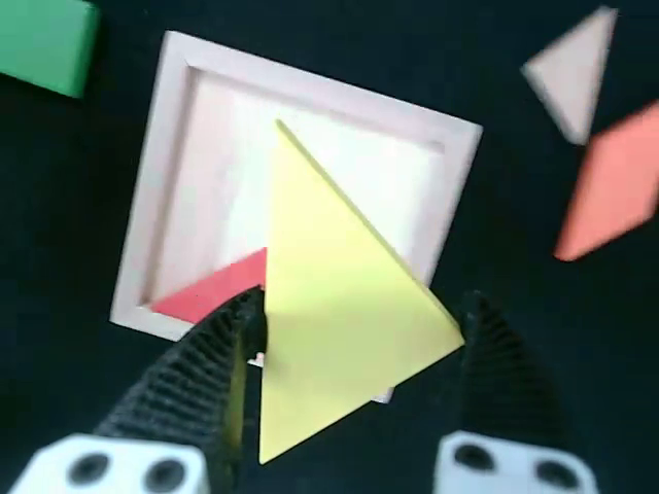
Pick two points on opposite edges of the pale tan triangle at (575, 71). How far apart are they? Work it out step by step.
True span ≈ 3.1 cm
Opposite edges: (527, 61), (602, 78)
Apparent span = sqrt((602 - 527)^2 + (78 - 61)^2) = 77 px
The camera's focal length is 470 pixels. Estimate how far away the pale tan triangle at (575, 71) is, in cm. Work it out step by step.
Distance = focal length * true span / apparent span = 470 * 3.1 / 77 = 18.9 cm
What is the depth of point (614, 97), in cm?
18.5
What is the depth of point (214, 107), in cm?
18.8
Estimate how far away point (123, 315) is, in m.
0.203
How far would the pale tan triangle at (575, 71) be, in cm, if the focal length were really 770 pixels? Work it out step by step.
Distance = focal length * true span / apparent span = 770 * 3.1 / 77 = 31.0 cm
